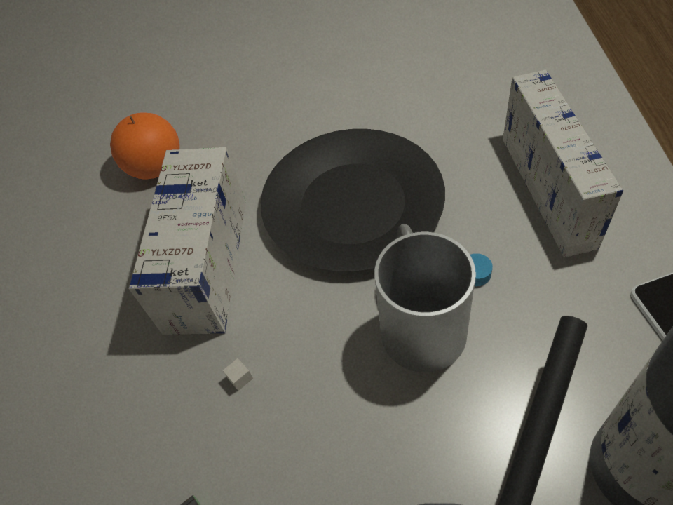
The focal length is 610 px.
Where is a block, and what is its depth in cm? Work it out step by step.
Pixel: (238, 374)
Endpoints: (230, 364), (246, 384)
Size in the image = sqrt((246 - 230)**2 + (384 - 364)**2) = 26 px
Real size ~ 2.4 cm
Distance from the camera = focal length * real size / size in the image = 610 * 2.4 / 26 = 56.3 cm
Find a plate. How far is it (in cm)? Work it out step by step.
Pixel: (350, 197)
Endpoints: (276, 244), (424, 151)
Size in the image = sqrt((424 - 276)**2 + (244 - 151)**2) = 175 px
Real size ~ 20.4 cm
Distance from the camera = focal length * real size / size in the image = 610 * 20.4 / 175 = 71.1 cm
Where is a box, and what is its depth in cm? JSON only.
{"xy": [191, 243], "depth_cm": 56.9}
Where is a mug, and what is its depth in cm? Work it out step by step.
Pixel: (424, 287)
Endpoints: (411, 370), (430, 232)
Size in the image = sqrt((430 - 411)**2 + (370 - 232)**2) = 139 px
Real size ~ 13.0 cm
Distance from the camera = focal length * real size / size in the image = 610 * 13.0 / 139 = 57.1 cm
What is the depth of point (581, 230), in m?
0.586
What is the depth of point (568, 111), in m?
0.610
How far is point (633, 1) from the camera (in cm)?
208.2
